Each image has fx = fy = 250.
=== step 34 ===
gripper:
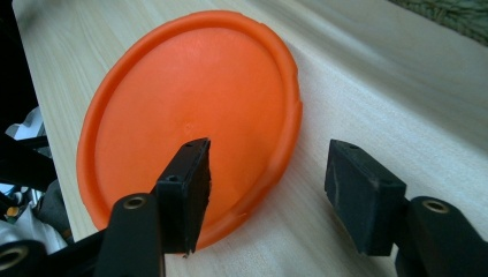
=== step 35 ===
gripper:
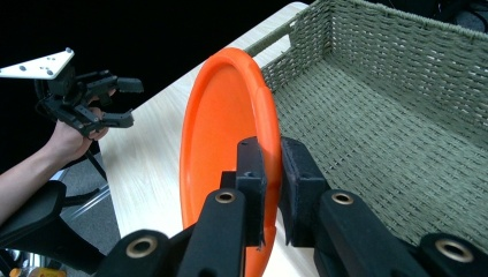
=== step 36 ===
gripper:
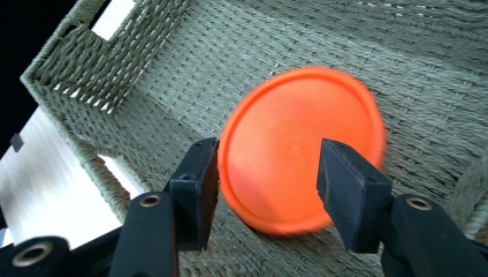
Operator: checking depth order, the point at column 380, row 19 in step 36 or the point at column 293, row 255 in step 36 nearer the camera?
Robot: Should be the point at column 293, row 255 in step 36.
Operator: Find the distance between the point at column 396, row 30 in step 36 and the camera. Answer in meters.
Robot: I'd say 0.227 metres.
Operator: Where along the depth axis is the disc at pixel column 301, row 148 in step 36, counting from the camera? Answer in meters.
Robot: About 0.213 metres.
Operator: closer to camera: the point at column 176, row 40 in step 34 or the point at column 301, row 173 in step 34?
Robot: The point at column 301, row 173 in step 34 is closer.
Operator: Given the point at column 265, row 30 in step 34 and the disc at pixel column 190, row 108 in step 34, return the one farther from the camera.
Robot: The disc at pixel column 190, row 108 in step 34 is further.
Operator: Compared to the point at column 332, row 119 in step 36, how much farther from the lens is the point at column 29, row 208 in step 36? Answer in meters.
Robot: Estimated 0.193 metres.
